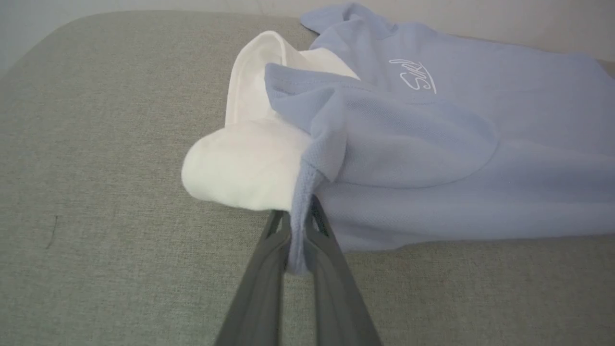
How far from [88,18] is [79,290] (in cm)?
38.3

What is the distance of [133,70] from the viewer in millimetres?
237

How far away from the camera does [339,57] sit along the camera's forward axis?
0.785ft

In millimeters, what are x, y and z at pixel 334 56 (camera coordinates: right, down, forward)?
(29, -111, 236)

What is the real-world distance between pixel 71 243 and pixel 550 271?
0.317 metres

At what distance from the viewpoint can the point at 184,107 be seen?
0.207 metres

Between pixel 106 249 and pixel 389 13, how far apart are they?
1.851 ft

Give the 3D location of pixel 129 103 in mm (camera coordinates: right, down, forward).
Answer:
(-158, -57, 209)

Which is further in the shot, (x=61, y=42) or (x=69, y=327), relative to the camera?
(x=61, y=42)

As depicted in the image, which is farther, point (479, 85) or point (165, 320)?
point (479, 85)

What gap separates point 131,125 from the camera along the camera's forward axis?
195mm

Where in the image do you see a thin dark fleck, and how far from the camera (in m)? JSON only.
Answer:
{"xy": [52, 238], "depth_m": 0.148}

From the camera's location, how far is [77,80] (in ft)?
0.755

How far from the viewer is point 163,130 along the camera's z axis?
0.630 ft

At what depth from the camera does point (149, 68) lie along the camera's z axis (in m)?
0.239

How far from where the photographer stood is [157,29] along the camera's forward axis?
0.294 meters

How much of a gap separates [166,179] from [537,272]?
0.863 feet

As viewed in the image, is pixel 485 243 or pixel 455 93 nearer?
pixel 485 243
